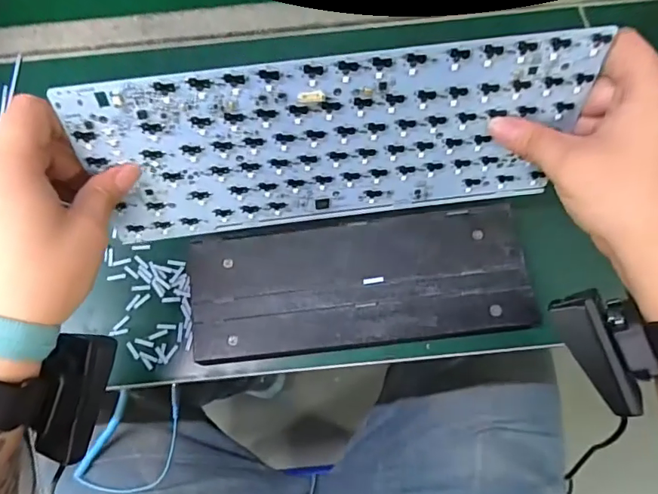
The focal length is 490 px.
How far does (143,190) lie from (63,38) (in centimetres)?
24.5

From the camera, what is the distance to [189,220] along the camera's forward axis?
34.0cm

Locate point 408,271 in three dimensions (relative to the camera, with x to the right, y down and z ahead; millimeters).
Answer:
(59, 18, 368)

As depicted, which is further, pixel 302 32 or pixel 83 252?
pixel 302 32

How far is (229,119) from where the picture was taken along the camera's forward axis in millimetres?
284

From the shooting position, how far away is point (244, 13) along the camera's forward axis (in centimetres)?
46.4

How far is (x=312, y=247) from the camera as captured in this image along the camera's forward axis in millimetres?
373

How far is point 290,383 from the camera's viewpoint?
3.372 ft

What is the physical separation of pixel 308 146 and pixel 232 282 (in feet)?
0.394

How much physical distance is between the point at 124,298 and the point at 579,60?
1.131 feet

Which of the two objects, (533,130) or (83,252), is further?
(533,130)

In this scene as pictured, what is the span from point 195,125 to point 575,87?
229mm

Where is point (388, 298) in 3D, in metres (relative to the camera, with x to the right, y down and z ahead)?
(0.043, 0.037, 0.359)

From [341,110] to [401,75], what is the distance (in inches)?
1.53

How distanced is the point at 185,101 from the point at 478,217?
9.17 inches

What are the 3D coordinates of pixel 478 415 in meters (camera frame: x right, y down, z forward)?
(0.150, 0.170, 0.505)

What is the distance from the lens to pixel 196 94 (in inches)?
10.53

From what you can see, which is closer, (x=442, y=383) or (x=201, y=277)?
(x=201, y=277)

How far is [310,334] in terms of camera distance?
1.154 ft

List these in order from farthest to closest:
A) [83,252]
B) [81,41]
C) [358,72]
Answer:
[81,41], [358,72], [83,252]

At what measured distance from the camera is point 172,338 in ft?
1.181

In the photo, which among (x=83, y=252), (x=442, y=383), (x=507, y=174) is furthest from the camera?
(x=442, y=383)

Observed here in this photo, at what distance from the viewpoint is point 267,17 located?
0.457 m
